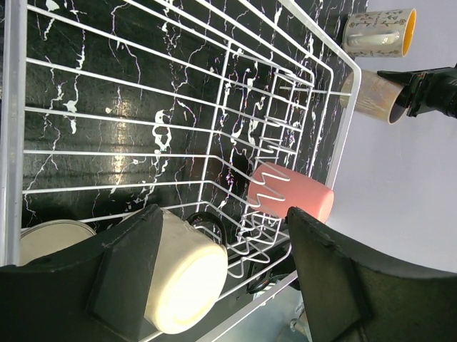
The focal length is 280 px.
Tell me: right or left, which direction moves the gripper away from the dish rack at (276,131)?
Left.
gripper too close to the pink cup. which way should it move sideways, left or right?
Left.
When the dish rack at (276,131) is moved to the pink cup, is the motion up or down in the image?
Down.
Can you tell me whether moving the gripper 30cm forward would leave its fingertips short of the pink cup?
No.
